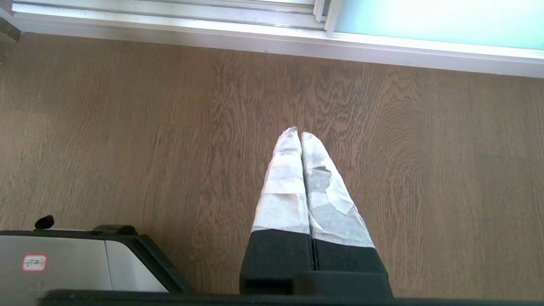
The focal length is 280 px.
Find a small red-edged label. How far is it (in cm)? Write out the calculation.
Location: (34, 262)
Edge pixels: (22, 263), (46, 263)
Size in the image = 46 - 22 = 24 px
True size ~ 3.1 cm
Distance from the camera = focal length * true size / size in the image = 280 * 3.1 / 24 = 36.2 cm
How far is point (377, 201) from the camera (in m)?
0.629
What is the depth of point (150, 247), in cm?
39.5
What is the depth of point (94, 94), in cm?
67.6
